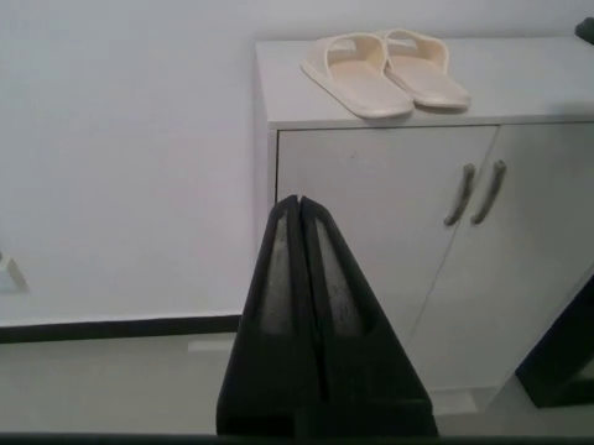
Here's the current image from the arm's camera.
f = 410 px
the handle at pixel (464, 194) z-depth (centimetres) ... 43.2
point (243, 176) z distance from camera (centimetres) ... 65.6
camera-to-point (135, 90) distance (centimetres) ... 54.4
